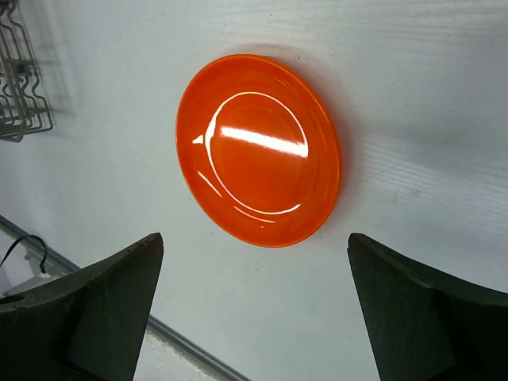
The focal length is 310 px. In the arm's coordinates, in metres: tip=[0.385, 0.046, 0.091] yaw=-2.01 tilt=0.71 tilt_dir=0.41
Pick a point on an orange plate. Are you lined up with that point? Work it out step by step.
Orange plate: at (258, 151)
Going straight down, the gripper lands at: (324, 184)
Error right in the image ~ -0.057 m
Error up in the image ~ 0.014 m
Image right, in the arm's axes = (cos(yaw), sin(yaw)) = (cos(-2.01), sin(-2.01)) = (-0.425, -0.905)
Image up, in the arm's axes = (-sin(yaw), cos(yaw)) = (0.905, -0.425)
Move = error right * image right + error up * image up = -0.057 * (-0.425, -0.905) + 0.014 * (0.905, -0.425) = (0.037, 0.046) m
New position = tip + move = (0.385, 0.046) + (0.037, 0.046) = (0.422, 0.092) m
Length of the move = sqrt(0.037**2 + 0.046**2) = 0.059 m
Lined up (within 0.02 m)? 0.059 >= 0.02, so no
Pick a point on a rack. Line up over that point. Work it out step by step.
Rack: at (20, 80)
Going straight down, the gripper lands at: (324, 184)
Error right in the image ~ -0.423 m
Error up in the image ~ 0.060 m
Image right, in the arm's axes = (cos(yaw), sin(yaw)) = (cos(-2.01), sin(-2.01)) = (-0.425, -0.905)
Image up, in the arm's axes = (-sin(yaw), cos(yaw)) = (0.905, -0.425)
Move = error right * image right + error up * image up = -0.423 * (-0.425, -0.905) + 0.060 * (0.905, -0.425) = (0.234, 0.357) m
New position = tip + move = (0.385, 0.046) + (0.234, 0.357) = (0.619, 0.403) m
Length of the move = sqrt(0.234**2 + 0.357**2) = 0.427 m
Lined up before moving (within 0.02 m)? 0.427 >= 0.02, so no
